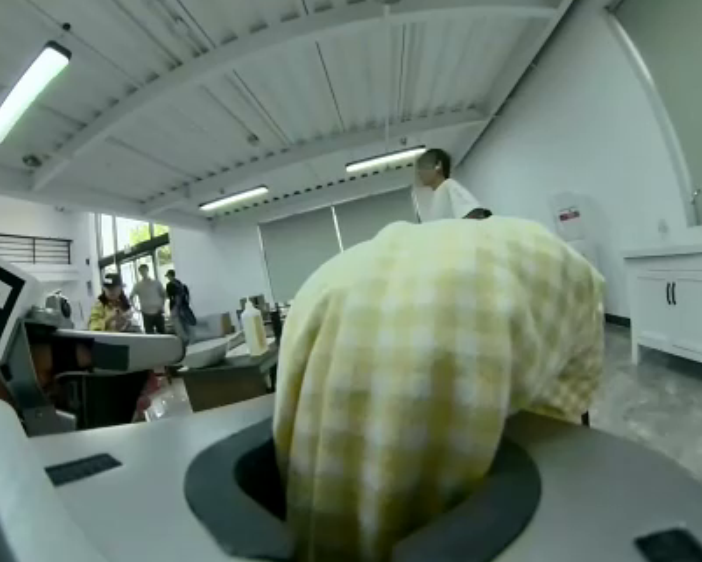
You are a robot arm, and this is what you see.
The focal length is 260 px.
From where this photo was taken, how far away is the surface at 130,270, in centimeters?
Approx. 577.1cm
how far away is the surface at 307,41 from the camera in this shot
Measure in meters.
Approx. 1.399m
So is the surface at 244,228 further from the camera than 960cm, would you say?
No
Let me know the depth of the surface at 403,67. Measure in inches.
Approx. 81.8in
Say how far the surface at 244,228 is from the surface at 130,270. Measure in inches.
Approx. 137.6in
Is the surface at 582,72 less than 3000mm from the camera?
Yes
